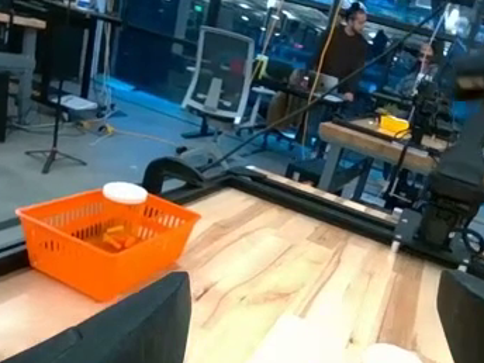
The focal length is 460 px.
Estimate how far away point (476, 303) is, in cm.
8.8
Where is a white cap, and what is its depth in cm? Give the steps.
Position in the image: (125, 193)
Edge pixels: (103, 189), (147, 196)
Apparent size = √((147 − 103)² + (196 − 189)²) = 45 px
True size ≈ 4.6 cm
Depth = focal length × true size / apparent size = 460 × 4.6 / 45 = 47.0 cm
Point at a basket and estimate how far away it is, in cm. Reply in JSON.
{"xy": [85, 220], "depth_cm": 47.1}
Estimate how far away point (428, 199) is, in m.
0.726
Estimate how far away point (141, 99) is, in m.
4.146
